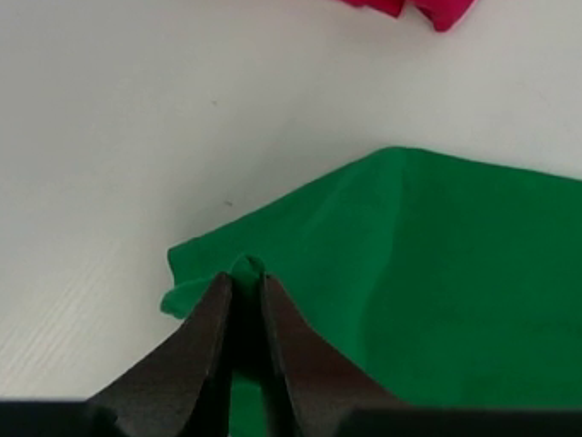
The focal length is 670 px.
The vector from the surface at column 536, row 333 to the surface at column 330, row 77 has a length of 0.202 m.
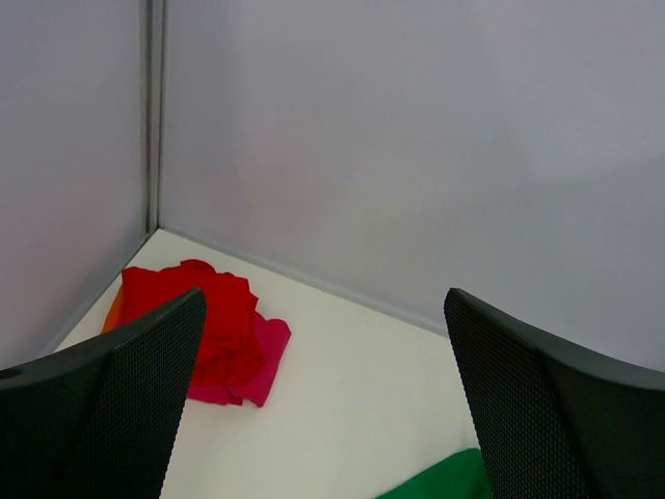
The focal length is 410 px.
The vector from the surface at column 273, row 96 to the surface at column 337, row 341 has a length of 0.457 m.
